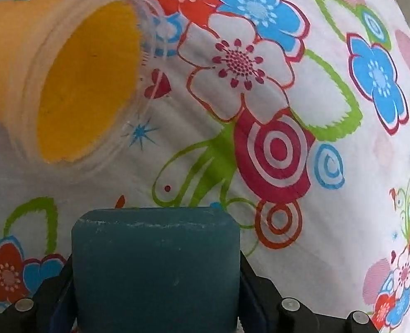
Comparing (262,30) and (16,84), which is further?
(262,30)

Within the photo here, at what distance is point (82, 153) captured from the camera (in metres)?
0.107

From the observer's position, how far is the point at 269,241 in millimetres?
131

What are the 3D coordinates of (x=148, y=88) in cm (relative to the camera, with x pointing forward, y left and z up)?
(12.7, 2.8, 4.1)

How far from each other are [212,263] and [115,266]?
3.2 centimetres

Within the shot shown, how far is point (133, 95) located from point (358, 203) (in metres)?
0.152

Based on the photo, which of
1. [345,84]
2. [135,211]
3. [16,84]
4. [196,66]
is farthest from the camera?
[345,84]

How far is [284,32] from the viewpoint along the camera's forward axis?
15.1cm

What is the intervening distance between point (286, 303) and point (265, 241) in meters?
0.055

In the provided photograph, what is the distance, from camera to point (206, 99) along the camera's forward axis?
0.437 ft

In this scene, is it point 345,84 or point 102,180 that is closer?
point 102,180

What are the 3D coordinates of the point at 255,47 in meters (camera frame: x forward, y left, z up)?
(0.143, -0.033, 0.072)

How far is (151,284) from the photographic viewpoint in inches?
2.86

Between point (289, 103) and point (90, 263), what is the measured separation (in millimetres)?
131

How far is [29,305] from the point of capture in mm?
60

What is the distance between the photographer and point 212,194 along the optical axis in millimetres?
127

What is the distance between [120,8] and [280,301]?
120 millimetres

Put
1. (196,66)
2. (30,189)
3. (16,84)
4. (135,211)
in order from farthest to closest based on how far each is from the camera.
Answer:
(196,66) > (30,189) > (135,211) > (16,84)

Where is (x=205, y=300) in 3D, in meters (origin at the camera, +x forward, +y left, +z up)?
(0.076, -0.002, -0.044)

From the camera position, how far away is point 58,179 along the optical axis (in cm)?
11.3

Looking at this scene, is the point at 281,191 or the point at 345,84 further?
the point at 345,84

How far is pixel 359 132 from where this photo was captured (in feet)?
0.503

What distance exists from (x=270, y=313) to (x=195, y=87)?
0.112 metres
